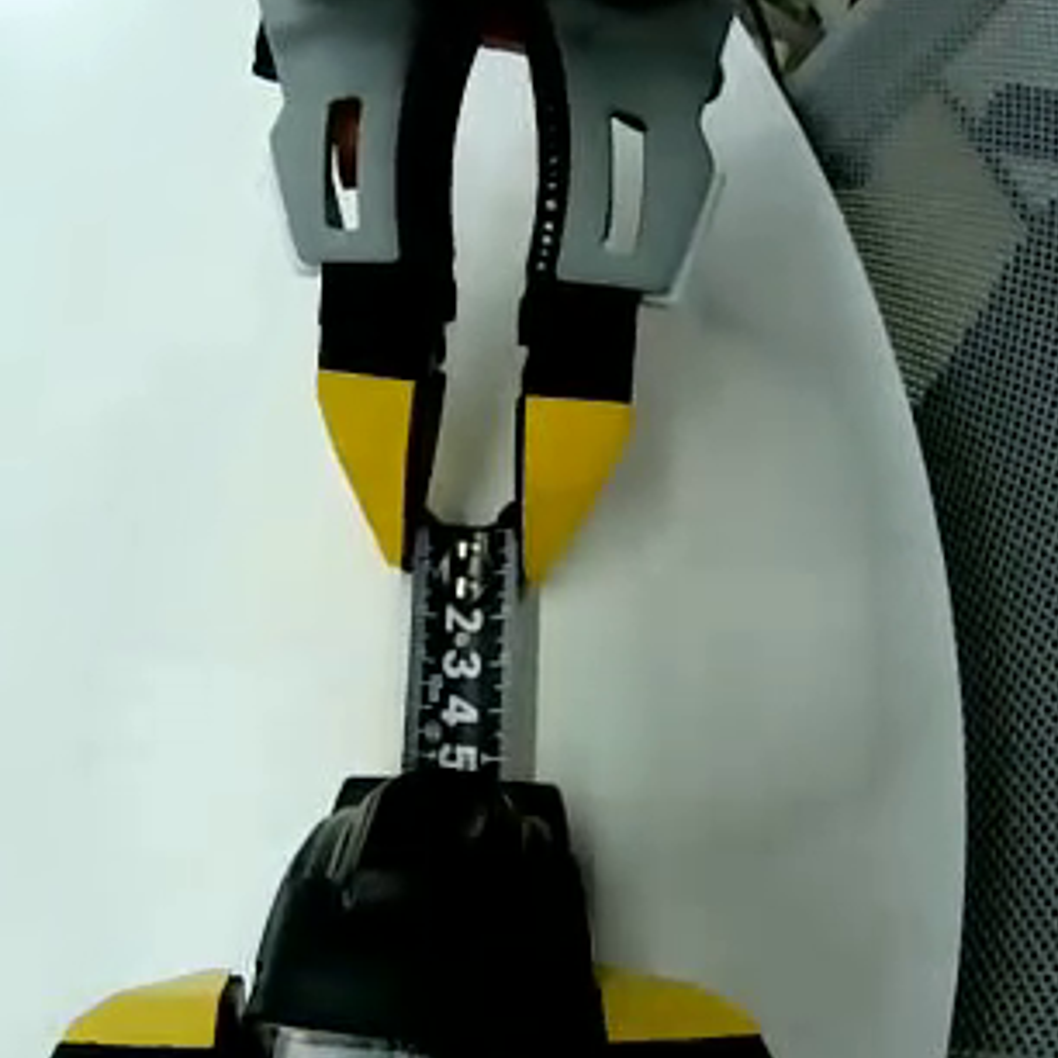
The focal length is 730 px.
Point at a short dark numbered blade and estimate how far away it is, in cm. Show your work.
Position in the image: (465, 644)
Edges: (413, 648), (527, 648)
Size in the image = 527 − 413 = 114 px
Real size ≈ 2.7 cm
Depth = focal length × real size ÷ size in the image = 730 × 2.7 ÷ 114 = 17.3 cm
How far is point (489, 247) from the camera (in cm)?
20.9
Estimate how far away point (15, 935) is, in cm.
16.6
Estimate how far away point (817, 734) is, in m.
0.158
